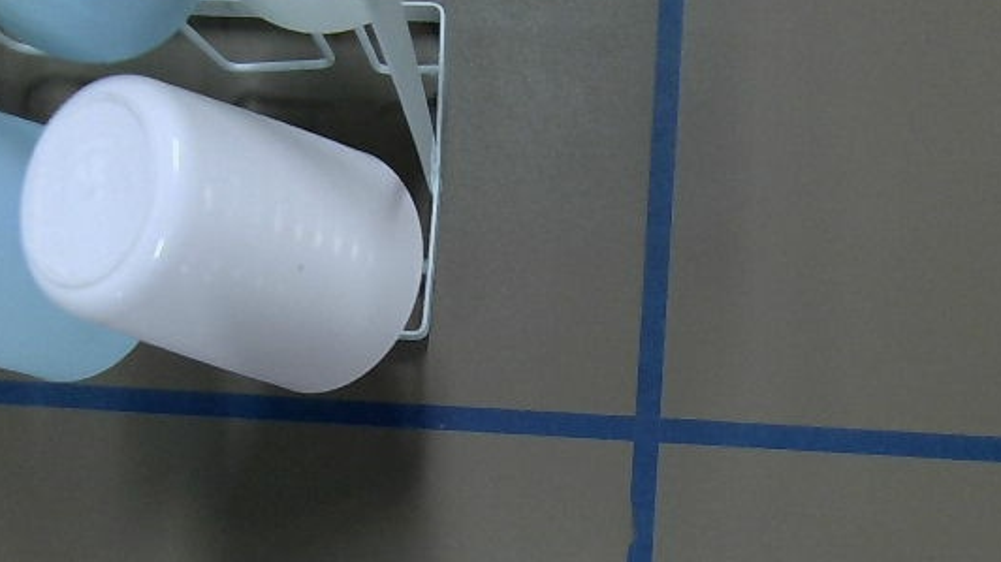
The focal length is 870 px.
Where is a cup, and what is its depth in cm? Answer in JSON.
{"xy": [196, 226], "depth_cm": 19.2}
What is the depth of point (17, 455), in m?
0.351
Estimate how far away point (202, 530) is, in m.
0.347
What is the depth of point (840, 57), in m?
0.348
